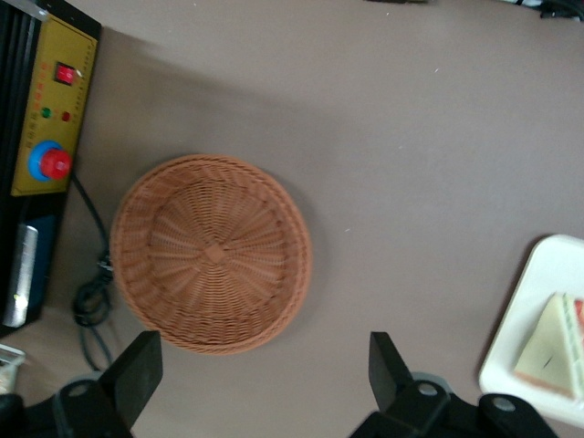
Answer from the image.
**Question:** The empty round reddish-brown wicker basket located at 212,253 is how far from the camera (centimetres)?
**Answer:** 54.1 centimetres

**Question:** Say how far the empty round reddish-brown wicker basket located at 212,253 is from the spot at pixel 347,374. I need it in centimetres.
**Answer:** 29.1 centimetres

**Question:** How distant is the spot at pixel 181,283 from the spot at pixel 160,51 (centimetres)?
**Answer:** 35.0 centimetres

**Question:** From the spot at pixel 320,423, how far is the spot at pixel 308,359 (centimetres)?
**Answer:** 11.8 centimetres

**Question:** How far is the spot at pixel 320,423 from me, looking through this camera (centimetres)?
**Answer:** 58.8 centimetres

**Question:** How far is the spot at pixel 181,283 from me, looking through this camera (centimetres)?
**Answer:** 55.6 centimetres

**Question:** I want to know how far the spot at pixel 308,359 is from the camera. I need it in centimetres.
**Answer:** 57.1 centimetres

